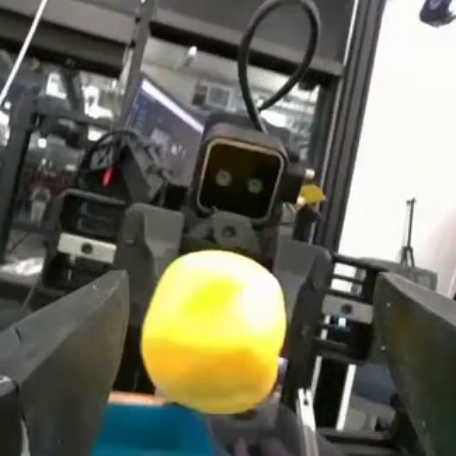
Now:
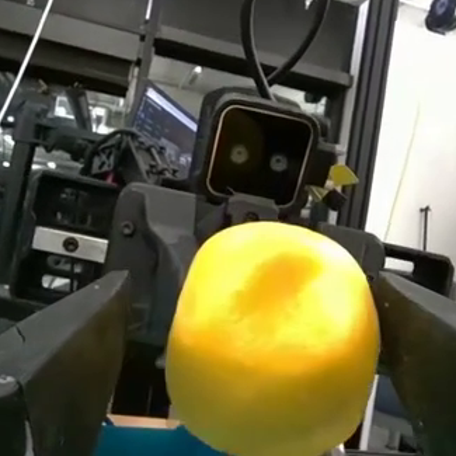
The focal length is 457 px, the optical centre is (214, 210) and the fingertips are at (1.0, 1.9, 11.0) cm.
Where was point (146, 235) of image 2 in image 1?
[143, 246]
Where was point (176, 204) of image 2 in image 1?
[168, 222]
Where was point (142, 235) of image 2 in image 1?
[141, 245]
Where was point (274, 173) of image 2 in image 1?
[251, 194]
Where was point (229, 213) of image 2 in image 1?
[212, 227]
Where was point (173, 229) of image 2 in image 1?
[163, 243]
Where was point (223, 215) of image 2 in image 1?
[208, 228]
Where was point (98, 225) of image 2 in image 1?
[109, 231]
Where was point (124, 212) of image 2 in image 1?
[128, 227]
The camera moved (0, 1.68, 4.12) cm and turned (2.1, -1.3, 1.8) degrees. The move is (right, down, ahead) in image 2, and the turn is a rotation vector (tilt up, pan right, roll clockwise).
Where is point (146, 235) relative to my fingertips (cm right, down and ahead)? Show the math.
Same point in image 1: (143, 246)
Lens distortion: small
Without the rotation = (143, 246) rotated by (-2.1, 1.3, -1.8) degrees = (155, 265)
Parallax in y = 265 − 235 = 30 px
Pixels from centre = 265 − 210 = 55 px
Depth = (focal length × move down − pixels from centre × move ahead) / parallax = (457 × 1.68 − 55 × 4.12) / 30 = (767.76 − 226.6) / 30 = 541.16 / 30 = 18.0 cm
Right of the camera = (x − centre x) × depth / focal length = (146 − 214) × 18.0 / 457 = -2.7 cm
Down from the camera = (y − centre y) × depth / focal length = (235 − 210) × 18.0 / 457 = 1.0 cm
From the fingertips = (right, down, depth) − fingertips = (-2.7, 1.0, 18.0) − (1.0, 1.9, 11.0) = (-3.7, -0.9, 7.0) cm
Between the fingers? no
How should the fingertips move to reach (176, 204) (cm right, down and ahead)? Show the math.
Same point in image 1: (168, 222)
Lens distortion: small
Without the rotation = (168, 222) rotated by (-2.1, 1.3, -1.8) degrees = (179, 240)
Parallax in y = 240 − 204 = 36 px
Pixels from centre = 240 − 210 = 30 px
Depth = (focal length × move down − pixels from centre × move ahead) / parallax = (457 × 1.68 − 30 × 4.12) / 36 = (767.76 − 123.6) / 36 = 644.16 / 36 = 17.9 cm
Right of the camera = (x − centre x) × depth / focal length = (176 − 214) × 17.9 / 457 = -1.5 cm
Down from the camera = (y − centre y) × depth / focal length = (204 − 210) × 17.9 / 457 = -0.2 cm
From the fingertips = (right, down, depth) − fingertips = (-1.5, -0.2, 17.9) − (1.0, 1.9, 11.0) = (-2.5, -2.1, 6.9) cm
Between the fingers? no
